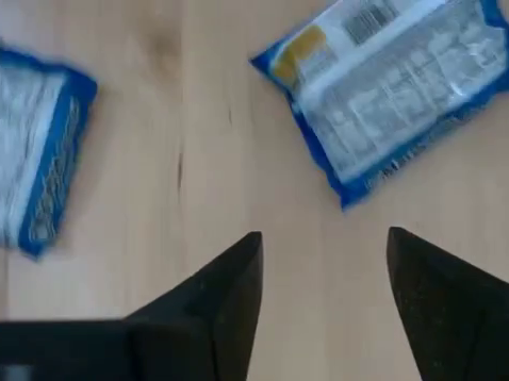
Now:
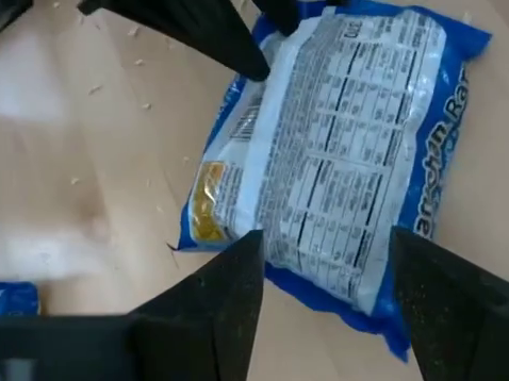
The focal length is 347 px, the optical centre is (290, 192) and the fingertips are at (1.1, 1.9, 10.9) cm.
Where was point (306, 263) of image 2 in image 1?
[331, 138]
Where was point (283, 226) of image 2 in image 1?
[336, 112]
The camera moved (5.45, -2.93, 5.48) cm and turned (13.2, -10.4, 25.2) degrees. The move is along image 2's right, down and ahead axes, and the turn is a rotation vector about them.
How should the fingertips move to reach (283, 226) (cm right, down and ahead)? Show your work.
Same point in image 1: (336, 112)
Lens distortion: small
With the camera's turn undone = (336, 112) rotated by (-13.2, 10.4, -25.2) degrees = (376, 164)
Disparity in x = 376 − 283 = 93 px
Pixels from centre = 376 − 290 = 86 px
Depth = (focal length × move right − pixels from centre × move ahead) ÷ disparity = (347 × 5.45 − 86 × 5.48) ÷ 93 = (1891.15 − 471.28) ÷ 93 = 1419.87 ÷ 93 = 15.3 cm
Right of the camera = (x − centre x) × depth ÷ focal length = (283 − 290) × 15.3 ÷ 347 = -0.3 cm
Down from the camera = (y − centre y) × depth ÷ focal length = (226 − 192) × 15.3 ÷ 347 = 1.5 cm
From the fingertips = (right, down, depth) − fingertips = (-0.3, 1.5, 15.3) − (1.1, 1.9, 10.9) = (-1.4, -0.4, 4.4) cm
Between the fingers? no
